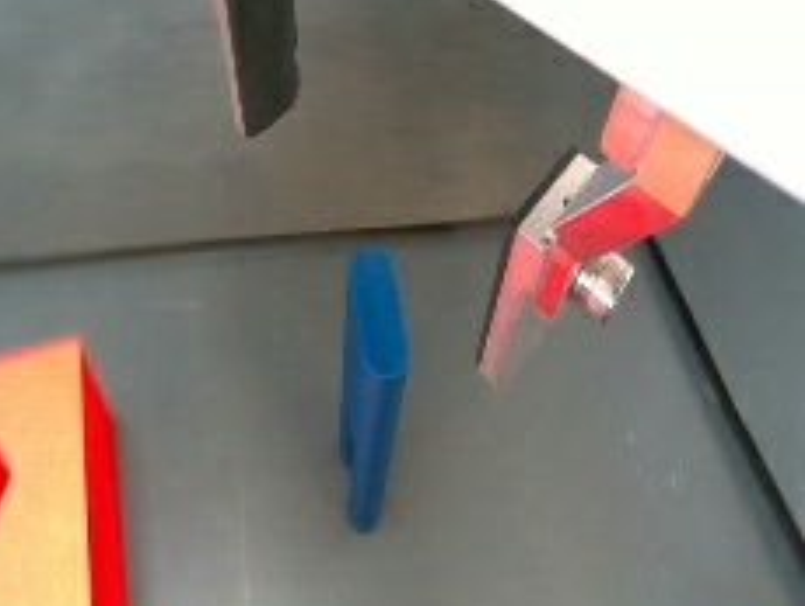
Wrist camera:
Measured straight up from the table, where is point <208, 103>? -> It's 0.050 m up.
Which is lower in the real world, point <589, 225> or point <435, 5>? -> Point <435, 5> is lower.
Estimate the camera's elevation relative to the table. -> It's 0.240 m up.
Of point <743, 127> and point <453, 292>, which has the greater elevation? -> It's point <743, 127>.
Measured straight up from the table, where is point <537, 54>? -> It's 0.061 m up.
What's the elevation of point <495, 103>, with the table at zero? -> Its height is 0.046 m.
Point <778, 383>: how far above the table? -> It's 0.024 m up.
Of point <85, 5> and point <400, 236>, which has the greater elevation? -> Point <85, 5> is higher.
